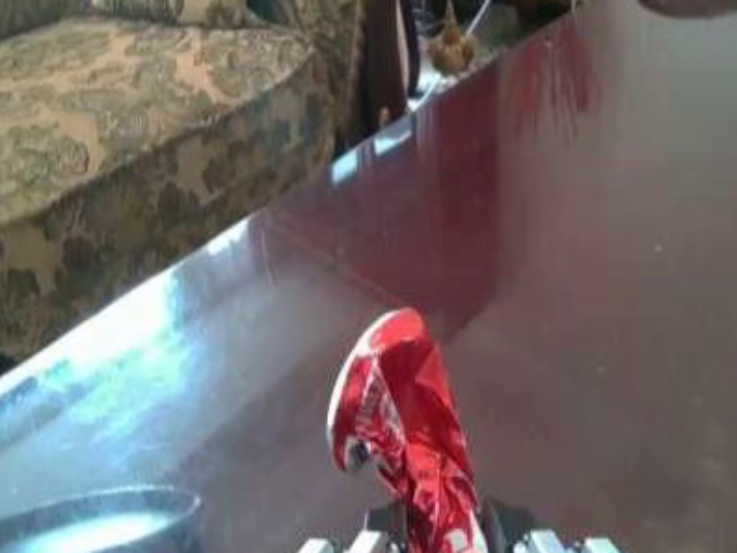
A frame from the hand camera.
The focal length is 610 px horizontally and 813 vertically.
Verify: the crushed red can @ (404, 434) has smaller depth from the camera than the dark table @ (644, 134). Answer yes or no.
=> yes
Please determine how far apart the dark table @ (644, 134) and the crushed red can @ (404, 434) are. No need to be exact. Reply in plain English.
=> About 379 millimeters.
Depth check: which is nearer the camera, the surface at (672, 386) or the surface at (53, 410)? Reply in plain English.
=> It's the surface at (672, 386).
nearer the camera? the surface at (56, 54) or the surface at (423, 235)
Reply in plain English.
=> That would be the surface at (423, 235).
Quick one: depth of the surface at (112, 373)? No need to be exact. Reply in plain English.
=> 367 millimeters from the camera.
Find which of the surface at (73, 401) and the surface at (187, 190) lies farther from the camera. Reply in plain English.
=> My answer is the surface at (187, 190).
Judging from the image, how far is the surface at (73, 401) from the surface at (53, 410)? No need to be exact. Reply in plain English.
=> Roughly 11 millimeters in a straight line.
